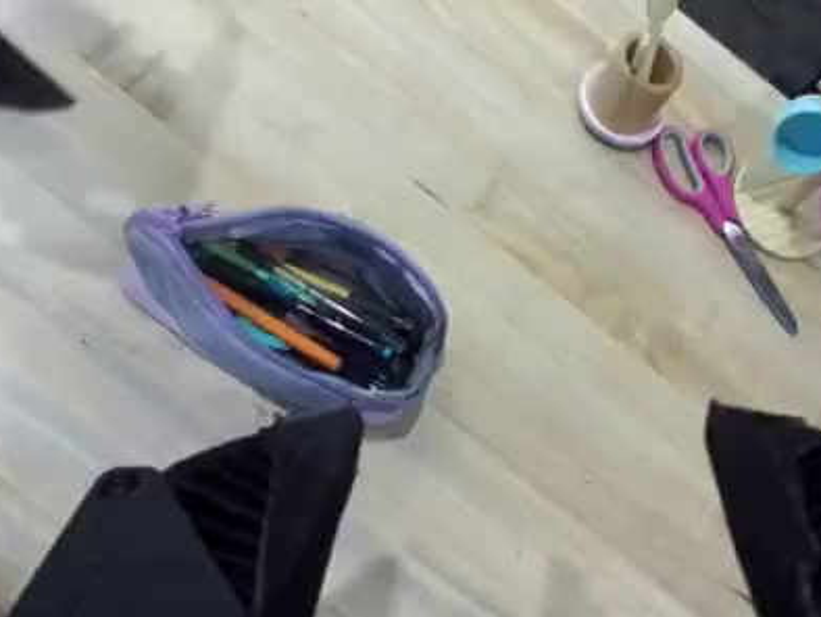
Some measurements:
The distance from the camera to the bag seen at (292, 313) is 51 centimetres.
